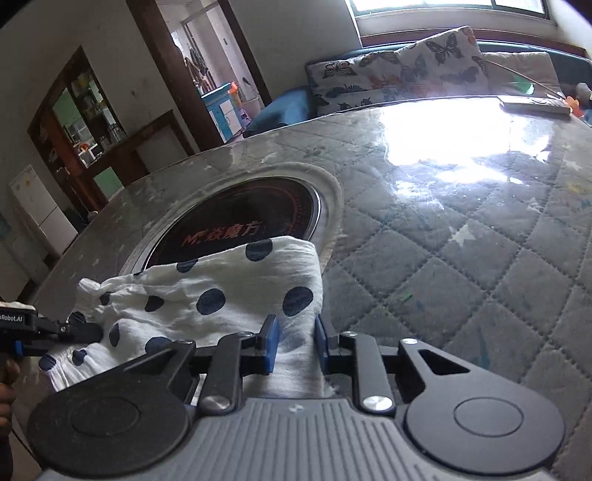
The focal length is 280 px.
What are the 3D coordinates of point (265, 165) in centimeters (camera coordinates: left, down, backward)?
(5.0, -14.3, -41.7)

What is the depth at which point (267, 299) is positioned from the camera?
0.167m

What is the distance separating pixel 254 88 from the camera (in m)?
3.647

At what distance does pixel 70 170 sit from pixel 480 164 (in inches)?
183.22

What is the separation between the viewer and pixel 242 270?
0.185 meters

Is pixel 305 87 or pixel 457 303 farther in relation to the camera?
pixel 305 87

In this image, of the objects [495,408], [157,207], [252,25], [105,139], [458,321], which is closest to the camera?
[495,408]

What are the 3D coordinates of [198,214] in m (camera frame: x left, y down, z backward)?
(0.142, -0.061, -0.378)

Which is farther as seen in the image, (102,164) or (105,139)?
(105,139)

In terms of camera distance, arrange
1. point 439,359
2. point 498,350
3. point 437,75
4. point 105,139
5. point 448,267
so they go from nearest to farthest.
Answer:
point 439,359
point 498,350
point 448,267
point 437,75
point 105,139

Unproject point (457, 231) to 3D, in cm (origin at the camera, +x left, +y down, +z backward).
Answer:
(-12.9, -2.0, -19.5)

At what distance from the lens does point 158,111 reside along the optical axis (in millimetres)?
2071

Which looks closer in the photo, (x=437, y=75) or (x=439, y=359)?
(x=439, y=359)

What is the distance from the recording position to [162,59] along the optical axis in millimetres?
1694

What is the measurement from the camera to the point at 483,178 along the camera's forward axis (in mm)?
227

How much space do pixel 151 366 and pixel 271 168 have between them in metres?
0.365

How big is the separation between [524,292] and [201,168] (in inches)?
22.34

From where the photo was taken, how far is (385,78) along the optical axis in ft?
4.336

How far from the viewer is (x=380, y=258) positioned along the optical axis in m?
0.205

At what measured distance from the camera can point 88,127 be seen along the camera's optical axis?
7.669ft

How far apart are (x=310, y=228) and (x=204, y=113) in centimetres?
253.1

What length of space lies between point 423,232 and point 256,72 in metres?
2.066

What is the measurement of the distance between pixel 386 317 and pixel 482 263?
0.272 ft
